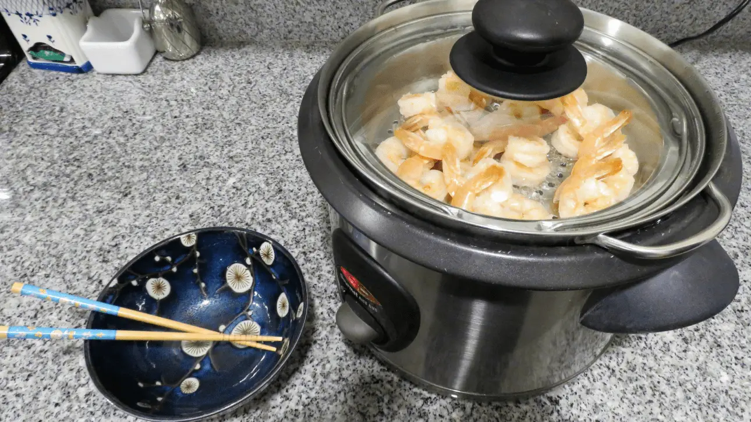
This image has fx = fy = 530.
(1) The wooden chopstick at (119, 312), length end to end? Answer in a sentence.
Solution: It measures roughly 20.7 centimeters.
(2) which is deeper the black plastic handle at (667, 295) or the cooked shrimp at (513, 126)
Answer in a sentence.
Solution: My answer is the cooked shrimp.
(3) Estimate the distance between the camera and the cooker rim at (475, 248). Tell me briefly.
Solution: Estimated at 28.4 centimeters.
